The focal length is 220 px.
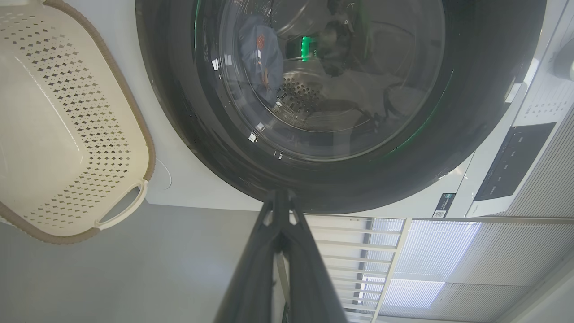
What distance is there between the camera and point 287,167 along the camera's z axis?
37.8 cm

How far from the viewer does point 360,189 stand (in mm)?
356

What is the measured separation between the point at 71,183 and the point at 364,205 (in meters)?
0.475

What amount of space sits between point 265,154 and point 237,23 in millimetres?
205

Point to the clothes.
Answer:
(260, 58)

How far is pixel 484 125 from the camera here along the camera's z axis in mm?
273

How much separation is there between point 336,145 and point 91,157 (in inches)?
17.08

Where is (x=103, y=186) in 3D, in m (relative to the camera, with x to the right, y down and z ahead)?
(-0.295, 0.049, 0.343)

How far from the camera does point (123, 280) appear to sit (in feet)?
1.553

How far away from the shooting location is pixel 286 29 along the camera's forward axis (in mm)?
328

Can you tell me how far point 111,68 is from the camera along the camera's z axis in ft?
1.112

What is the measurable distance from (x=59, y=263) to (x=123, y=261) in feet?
0.459

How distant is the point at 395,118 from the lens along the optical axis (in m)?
0.331

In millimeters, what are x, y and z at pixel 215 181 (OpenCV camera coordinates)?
(-151, 54, 458)

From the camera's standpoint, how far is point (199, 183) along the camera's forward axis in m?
0.470
